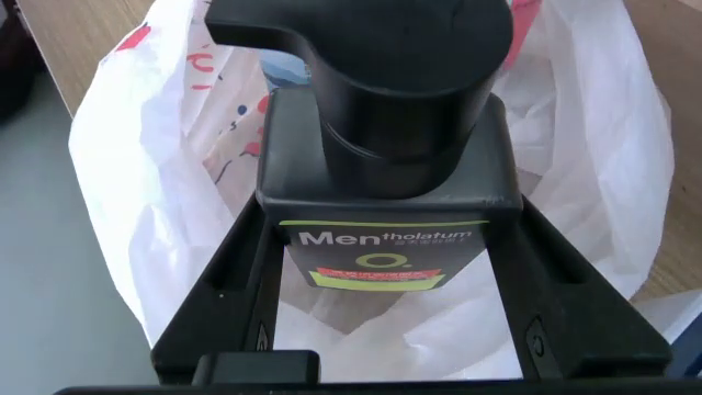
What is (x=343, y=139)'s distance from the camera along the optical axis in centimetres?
6.7

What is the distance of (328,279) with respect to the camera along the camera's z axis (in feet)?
0.458

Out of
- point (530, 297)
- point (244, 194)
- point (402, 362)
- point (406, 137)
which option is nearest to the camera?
point (406, 137)

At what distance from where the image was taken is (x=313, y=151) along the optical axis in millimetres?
89

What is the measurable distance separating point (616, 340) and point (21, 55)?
148.0 cm

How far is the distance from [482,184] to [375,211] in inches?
1.05

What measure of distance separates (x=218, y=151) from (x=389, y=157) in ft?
0.587

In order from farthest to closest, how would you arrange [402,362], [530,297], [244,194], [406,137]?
[244,194], [402,362], [530,297], [406,137]

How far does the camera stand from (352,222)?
0.092m

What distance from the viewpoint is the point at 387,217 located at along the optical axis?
0.291 ft

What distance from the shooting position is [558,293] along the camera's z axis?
0.247ft

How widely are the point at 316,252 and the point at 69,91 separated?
259 mm

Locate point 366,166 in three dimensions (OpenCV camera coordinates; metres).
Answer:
(0.004, -0.006, 0.071)

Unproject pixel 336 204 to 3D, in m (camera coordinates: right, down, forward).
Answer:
(-0.003, 0.002, 0.085)

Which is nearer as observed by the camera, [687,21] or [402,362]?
[402,362]

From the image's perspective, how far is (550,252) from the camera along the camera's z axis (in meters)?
0.088

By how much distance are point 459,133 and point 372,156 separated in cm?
1.6

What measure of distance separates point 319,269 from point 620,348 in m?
0.088

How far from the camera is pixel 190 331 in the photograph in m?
0.070

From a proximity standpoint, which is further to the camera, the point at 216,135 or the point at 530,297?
the point at 216,135

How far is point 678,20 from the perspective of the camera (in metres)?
0.249

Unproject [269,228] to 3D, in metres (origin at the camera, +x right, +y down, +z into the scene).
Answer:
(-0.021, 0.009, 0.094)

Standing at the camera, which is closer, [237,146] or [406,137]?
[406,137]
